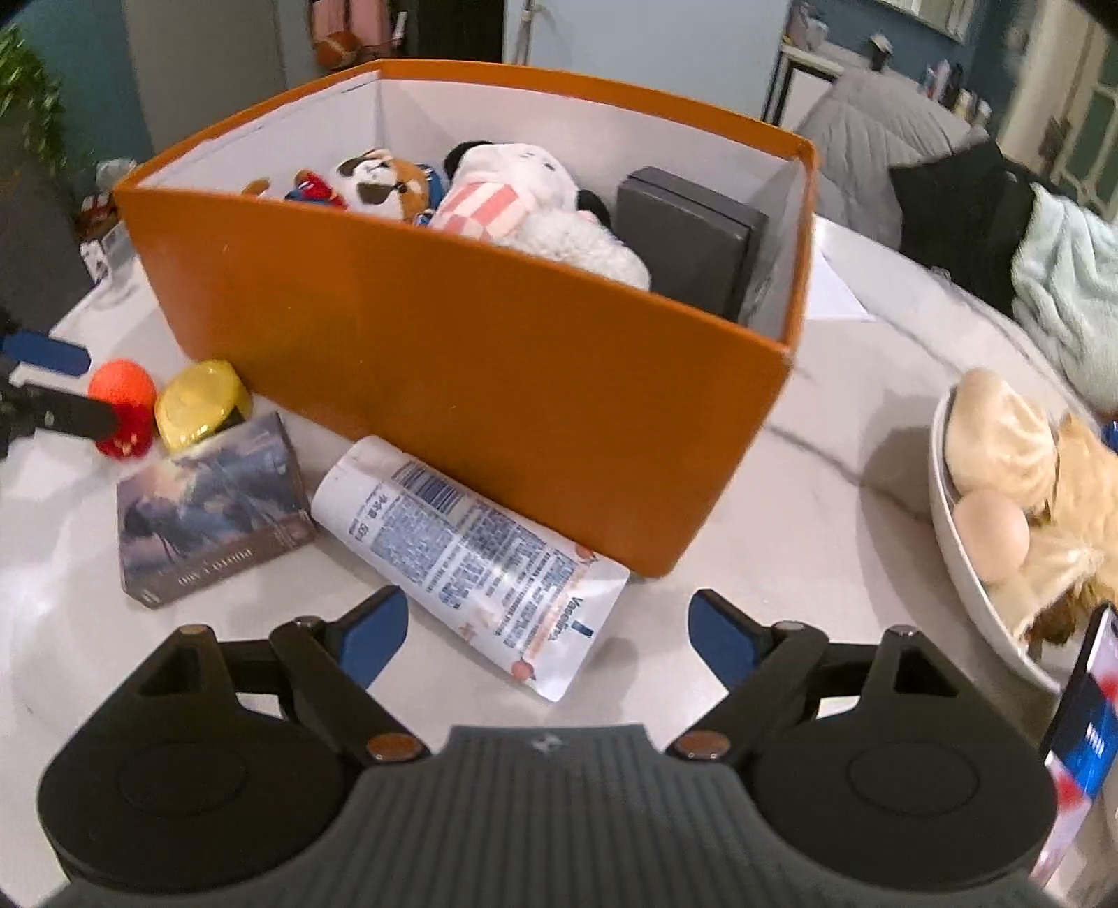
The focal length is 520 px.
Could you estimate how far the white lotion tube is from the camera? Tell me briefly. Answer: Close to 17.9 cm.
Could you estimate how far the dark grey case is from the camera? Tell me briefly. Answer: Close to 22.8 cm.
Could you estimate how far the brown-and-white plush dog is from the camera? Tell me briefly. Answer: Close to 25.3 cm.
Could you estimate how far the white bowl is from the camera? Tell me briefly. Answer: Close to 17.2 cm.
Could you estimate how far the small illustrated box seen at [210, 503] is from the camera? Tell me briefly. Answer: Close to 17.5 cm.
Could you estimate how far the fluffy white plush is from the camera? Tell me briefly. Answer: Close to 19.6 cm.
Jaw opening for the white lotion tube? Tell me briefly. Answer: Looks like 4.6 cm.
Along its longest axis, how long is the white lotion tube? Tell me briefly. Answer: About 11.4 cm.
